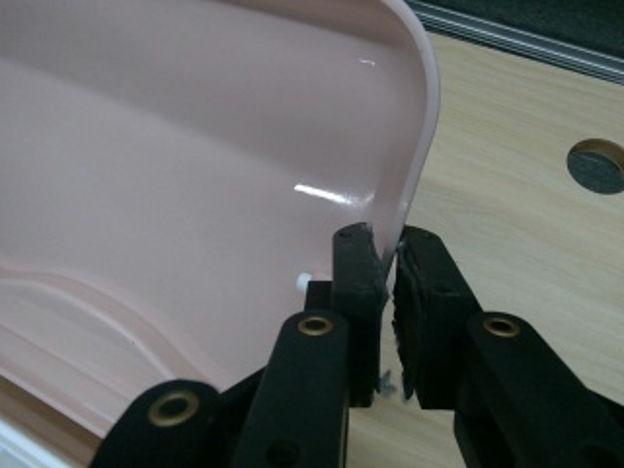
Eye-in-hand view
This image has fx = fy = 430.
Comparing how far the spot at 515,125 and the spot at 233,340 are from the camera, the farther is the spot at 515,125.
The estimated depth of the spot at 75,55 from the camera is 18.6 centimeters.
The spot at 385,426 lies at roughly 25.5 centimeters from the camera.
In camera coordinates, the spot at 168,324 has a depth of 18.1 centimeters.
The estimated depth of the spot at 24,131 from the camera is 19.6 centimeters.
The photo places the spot at 562,307 at a depth of 26.4 centimeters.
